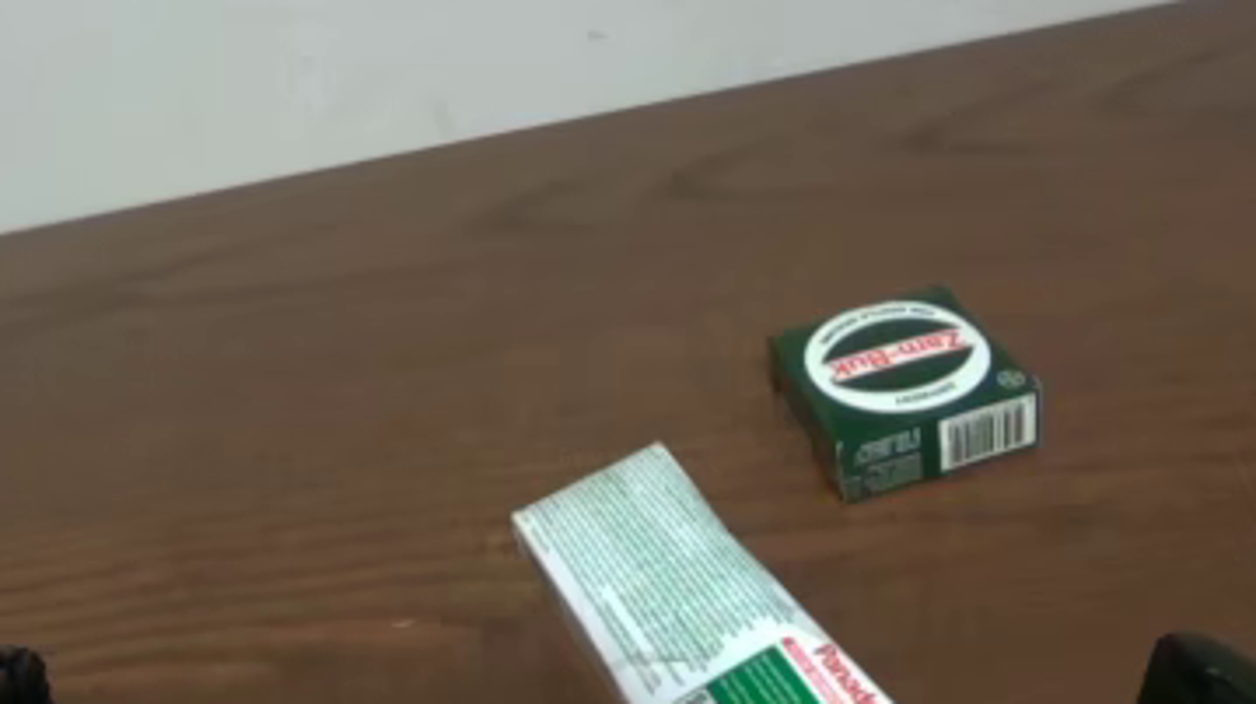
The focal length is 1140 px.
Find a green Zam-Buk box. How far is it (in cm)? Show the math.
Position in the image: (914, 397)
Edges: (802, 423), (1008, 357)
Size in pixels = sqrt((1008 - 802)**2 + (423 - 357)**2) = 216 px
Real size ~ 6.5 cm
Distance = focal length * real size / size in pixels = 1140 * 6.5 / 216 = 34.3 cm
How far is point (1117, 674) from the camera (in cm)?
27.3
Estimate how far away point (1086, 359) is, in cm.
37.1
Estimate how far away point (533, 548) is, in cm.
30.9
